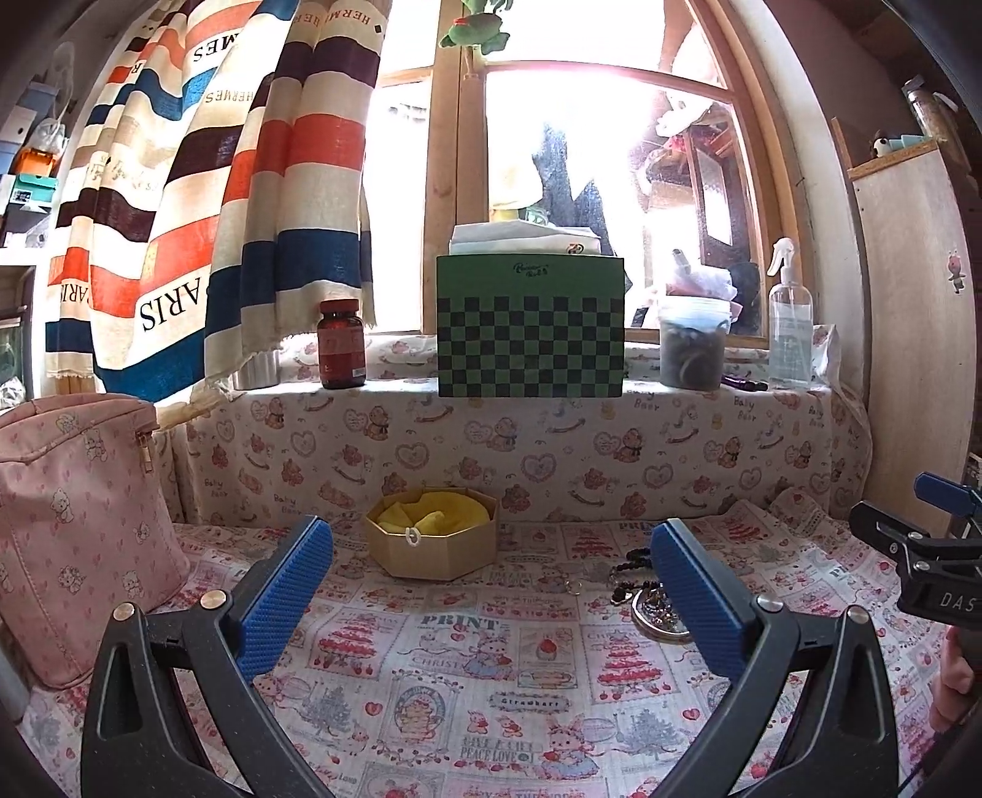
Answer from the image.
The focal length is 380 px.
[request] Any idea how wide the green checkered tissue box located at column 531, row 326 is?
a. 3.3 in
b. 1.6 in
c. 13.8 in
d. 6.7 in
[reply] d. 6.7 in
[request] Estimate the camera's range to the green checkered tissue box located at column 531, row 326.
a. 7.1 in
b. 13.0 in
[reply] b. 13.0 in
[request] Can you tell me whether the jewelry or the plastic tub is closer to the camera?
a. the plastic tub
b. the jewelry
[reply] b. the jewelry
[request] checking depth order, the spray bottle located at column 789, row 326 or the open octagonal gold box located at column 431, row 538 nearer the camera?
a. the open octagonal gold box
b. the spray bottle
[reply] a. the open octagonal gold box
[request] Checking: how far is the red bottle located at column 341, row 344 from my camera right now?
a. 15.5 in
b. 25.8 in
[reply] a. 15.5 in
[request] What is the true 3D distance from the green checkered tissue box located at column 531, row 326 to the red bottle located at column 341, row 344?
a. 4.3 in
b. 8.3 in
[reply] b. 8.3 in
